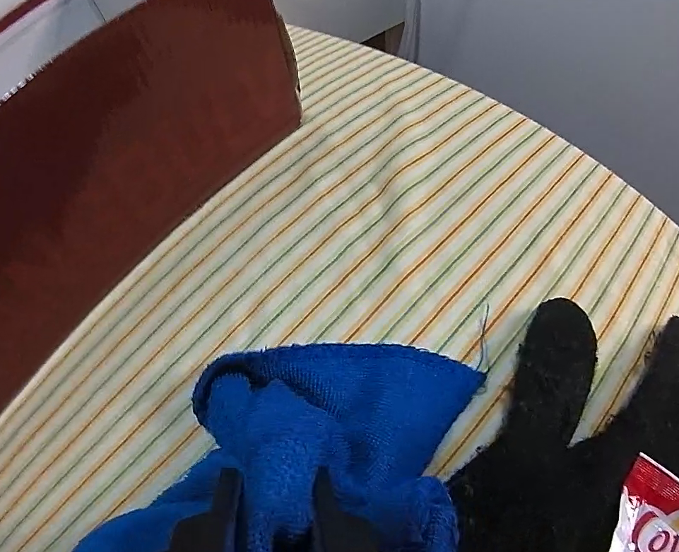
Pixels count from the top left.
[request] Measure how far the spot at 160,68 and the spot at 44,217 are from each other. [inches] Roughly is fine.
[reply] They're about 3 in apart.
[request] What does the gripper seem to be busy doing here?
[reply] It seems to be gripping or handling a blue cloth on a table.
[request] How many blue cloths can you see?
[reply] There is one blue cloth.
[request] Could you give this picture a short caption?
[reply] Blue cloth on a striped tablecloth
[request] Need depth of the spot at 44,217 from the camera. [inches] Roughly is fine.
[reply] Estimated at 5 in.
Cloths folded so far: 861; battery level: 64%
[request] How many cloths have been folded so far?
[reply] So far, 861 cloths have been folded.
